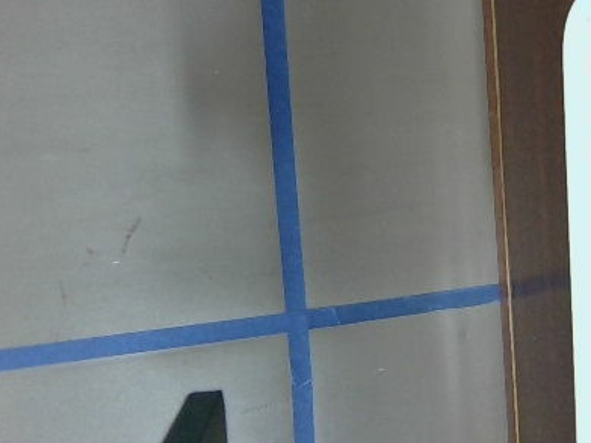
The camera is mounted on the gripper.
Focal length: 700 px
how far do the fingers have to go forward to get to the handle near (585, 53)
Tell me briefly.
Answer: Approx. 2.0 inches.
quick check: the handle near (585, 53) left or right of the tool tip
Answer in a sentence.
Answer: That's right.
If I want the jaws centered on the handle near (585, 53) vertically in the wrist view, how far up or down do I go? Answer in a sentence.
Answer: Nudge it 3.2 inches up.
